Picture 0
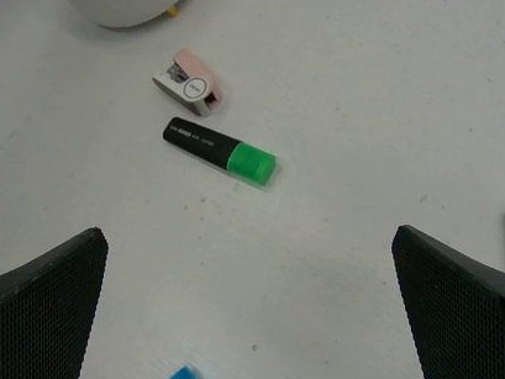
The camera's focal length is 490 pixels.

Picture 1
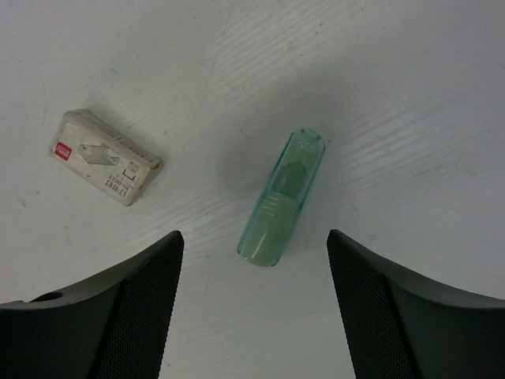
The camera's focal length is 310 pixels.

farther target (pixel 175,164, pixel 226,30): pixel 175,164
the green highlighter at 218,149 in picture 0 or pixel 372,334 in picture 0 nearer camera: pixel 372,334 in picture 0
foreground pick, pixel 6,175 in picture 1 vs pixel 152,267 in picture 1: pixel 152,267 in picture 1
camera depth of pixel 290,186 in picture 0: 15 inches
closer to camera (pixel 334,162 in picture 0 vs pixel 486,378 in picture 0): pixel 486,378 in picture 0
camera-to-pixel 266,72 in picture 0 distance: 17 inches
